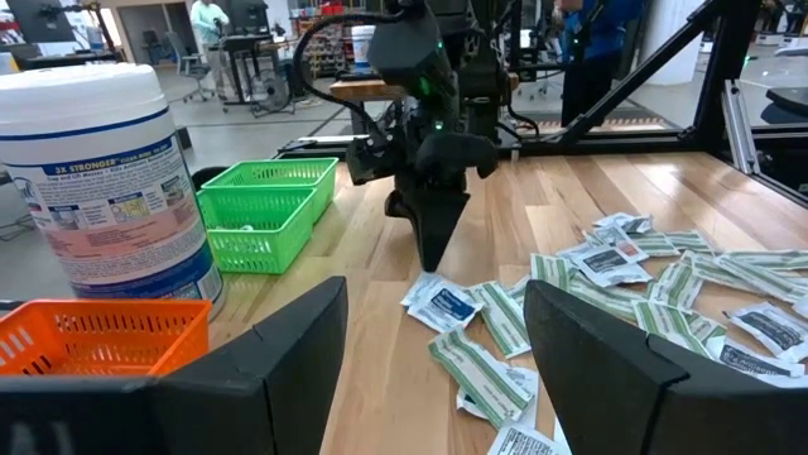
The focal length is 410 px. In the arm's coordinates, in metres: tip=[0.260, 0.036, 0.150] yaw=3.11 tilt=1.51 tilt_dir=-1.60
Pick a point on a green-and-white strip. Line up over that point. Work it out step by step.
Green-and-white strip: at (467, 360)
Going straight down, the gripper lands: below the picture
Error right in the picture ≈ 0.023 m
Error up in the picture ≈ 0.149 m
Picture right, in the arm's axes = (cos(yaw), sin(yaw)) = (cos(3.11), sin(3.11)) = (-1.000, 0.032)
Picture up, in the arm's axes = (-sin(yaw), cos(yaw)) = (-0.032, -1.000)
Move = error right * picture right + error up * picture up = 0.023 * (-1.000, 0.032) + 0.149 * (-0.032, -1.000) = (-0.028, -0.148) m
Target = tip + move = (0.260, 0.036) + (-0.028, -0.148) = (0.232, -0.112) m
Length of the move = sqrt((-0.028)^2 + (-0.148)^2) = 0.151 m
Lined up to begin with (within 0.02 m)? 0.151 >= 0.02, so no
